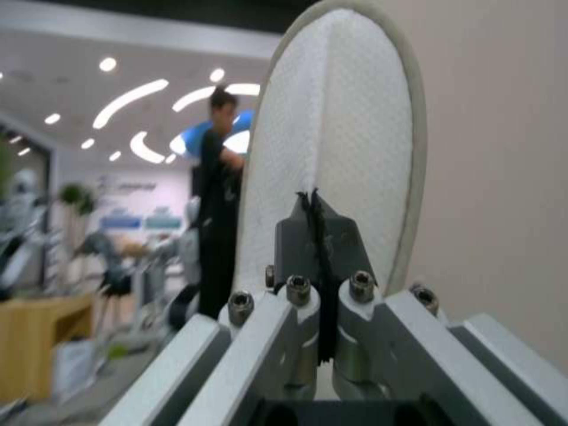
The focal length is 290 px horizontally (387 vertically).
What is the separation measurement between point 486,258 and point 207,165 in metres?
1.61

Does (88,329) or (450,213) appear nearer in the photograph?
(450,213)

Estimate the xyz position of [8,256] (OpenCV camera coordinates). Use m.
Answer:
(-2.930, 0.340, 3.027)

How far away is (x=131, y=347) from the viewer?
110.22 inches

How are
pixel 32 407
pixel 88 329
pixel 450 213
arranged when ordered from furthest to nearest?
pixel 88 329 > pixel 32 407 > pixel 450 213

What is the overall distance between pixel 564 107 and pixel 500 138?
0.20 metres

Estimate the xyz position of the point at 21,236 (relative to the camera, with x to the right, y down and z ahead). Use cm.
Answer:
(-293.5, 18.9, 317.1)

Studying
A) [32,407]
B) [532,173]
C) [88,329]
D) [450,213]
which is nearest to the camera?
[532,173]

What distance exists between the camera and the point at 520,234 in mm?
967

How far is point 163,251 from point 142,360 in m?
0.76

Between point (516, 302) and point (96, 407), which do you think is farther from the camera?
point (96, 407)

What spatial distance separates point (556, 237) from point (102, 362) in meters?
3.02

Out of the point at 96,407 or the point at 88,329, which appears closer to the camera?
the point at 96,407

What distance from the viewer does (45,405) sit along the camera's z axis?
183.9 cm

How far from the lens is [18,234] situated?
3.16 meters

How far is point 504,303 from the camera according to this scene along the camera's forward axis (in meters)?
1.02

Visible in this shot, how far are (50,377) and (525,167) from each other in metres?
2.74

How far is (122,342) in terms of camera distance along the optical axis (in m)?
2.83

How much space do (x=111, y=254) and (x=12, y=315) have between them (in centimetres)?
131.1

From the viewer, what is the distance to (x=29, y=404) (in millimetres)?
1841

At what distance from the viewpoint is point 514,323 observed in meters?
0.99

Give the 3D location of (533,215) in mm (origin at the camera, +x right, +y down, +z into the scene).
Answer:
(808, 3, 925)

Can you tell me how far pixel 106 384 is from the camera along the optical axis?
83.70 inches
